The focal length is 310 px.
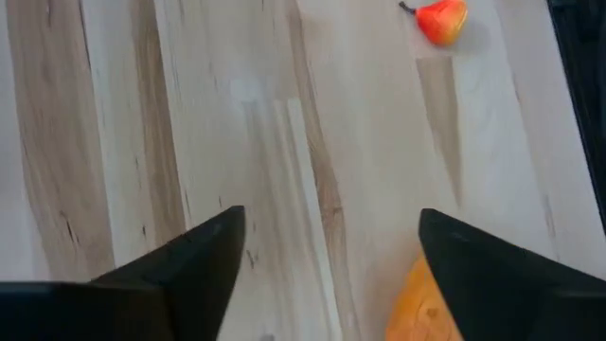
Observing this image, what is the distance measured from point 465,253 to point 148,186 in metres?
0.184

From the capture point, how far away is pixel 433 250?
0.319ft

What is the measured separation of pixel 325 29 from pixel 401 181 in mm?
125

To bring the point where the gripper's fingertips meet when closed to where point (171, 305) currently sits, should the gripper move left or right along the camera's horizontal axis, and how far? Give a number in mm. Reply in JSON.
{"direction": "left", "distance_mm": 37}

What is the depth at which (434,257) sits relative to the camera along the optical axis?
0.317ft

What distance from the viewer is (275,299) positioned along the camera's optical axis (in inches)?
7.93

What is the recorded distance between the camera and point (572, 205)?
0.246 m

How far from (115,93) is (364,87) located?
17.0cm

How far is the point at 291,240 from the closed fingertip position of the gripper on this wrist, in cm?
10.3

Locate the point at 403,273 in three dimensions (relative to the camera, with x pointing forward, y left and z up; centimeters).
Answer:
(21.7, -7.0, -7.1)

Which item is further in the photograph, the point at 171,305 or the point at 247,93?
the point at 247,93

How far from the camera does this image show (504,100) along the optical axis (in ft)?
0.805

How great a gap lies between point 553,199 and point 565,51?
128 millimetres

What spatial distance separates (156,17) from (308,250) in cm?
19.0

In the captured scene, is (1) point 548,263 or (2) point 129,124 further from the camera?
(2) point 129,124

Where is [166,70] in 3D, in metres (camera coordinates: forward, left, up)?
(0.205, 0.093, 0.069)

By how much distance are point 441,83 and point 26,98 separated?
0.286 metres

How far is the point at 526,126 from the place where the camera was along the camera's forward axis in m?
0.246

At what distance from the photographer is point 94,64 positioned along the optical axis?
198 millimetres

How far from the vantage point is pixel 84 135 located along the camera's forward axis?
0.193 metres

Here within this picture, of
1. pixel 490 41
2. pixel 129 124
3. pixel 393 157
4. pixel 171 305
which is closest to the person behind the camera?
pixel 171 305

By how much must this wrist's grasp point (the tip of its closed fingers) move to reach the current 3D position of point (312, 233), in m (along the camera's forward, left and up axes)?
(0.101, 0.005, -0.022)

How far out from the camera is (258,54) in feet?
0.711

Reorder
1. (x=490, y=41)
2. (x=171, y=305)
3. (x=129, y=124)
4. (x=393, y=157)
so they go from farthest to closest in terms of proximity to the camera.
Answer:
(x=490, y=41)
(x=393, y=157)
(x=129, y=124)
(x=171, y=305)

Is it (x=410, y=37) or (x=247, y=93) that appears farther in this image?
(x=410, y=37)

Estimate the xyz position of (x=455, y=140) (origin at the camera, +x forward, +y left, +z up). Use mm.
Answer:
(235, -116, 25)

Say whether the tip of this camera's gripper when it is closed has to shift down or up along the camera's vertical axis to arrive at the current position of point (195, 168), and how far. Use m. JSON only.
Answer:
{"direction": "up", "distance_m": 0.022}
